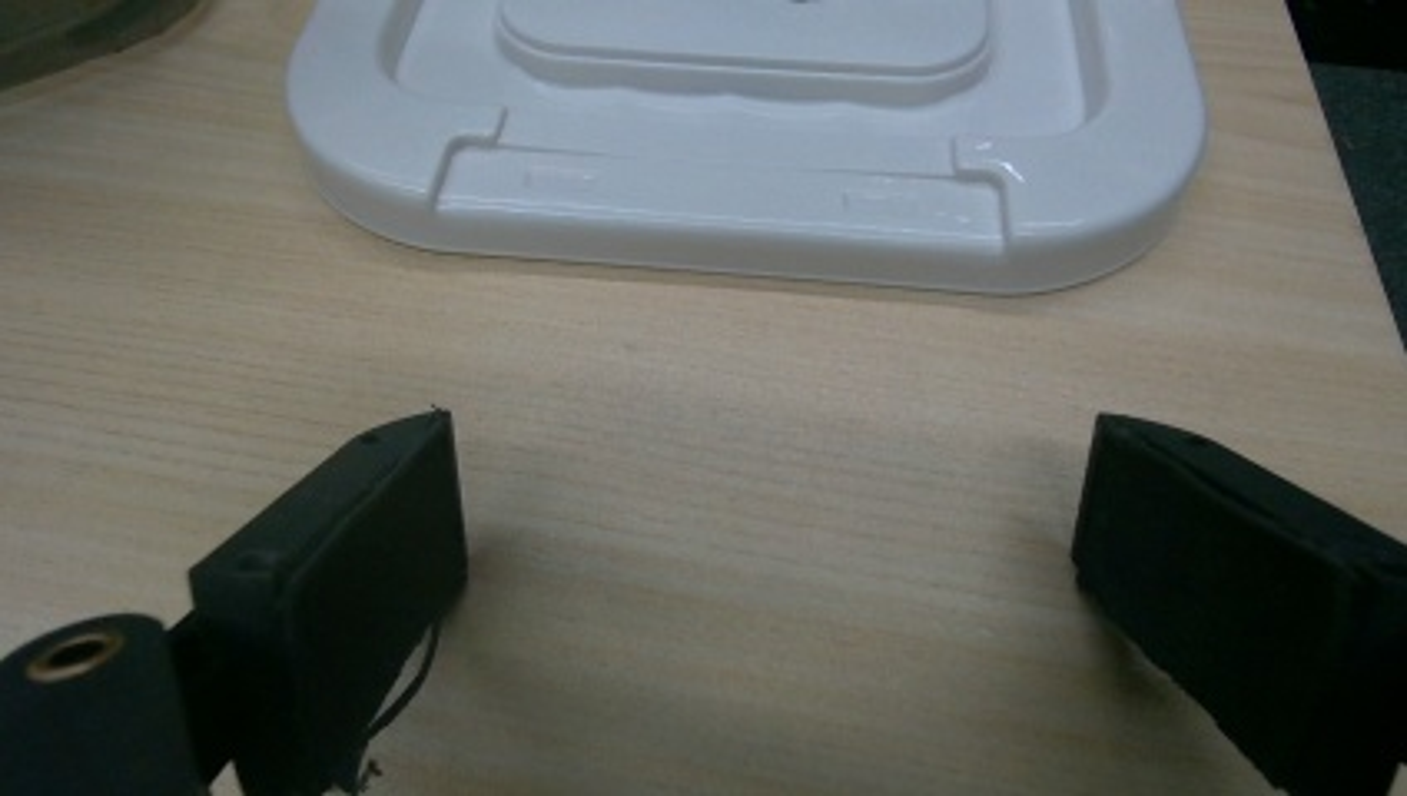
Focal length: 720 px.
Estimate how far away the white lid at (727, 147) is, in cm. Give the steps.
True size ~ 15.4 cm
Edges: (306, 147), (1202, 147)
Size in the image = 1202 - 306 = 896 px
Depth = focal length * true size / size in the image = 720 * 15.4 / 896 = 12.4 cm
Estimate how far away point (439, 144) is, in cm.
12.5
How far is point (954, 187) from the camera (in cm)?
12.1
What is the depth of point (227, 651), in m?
0.053
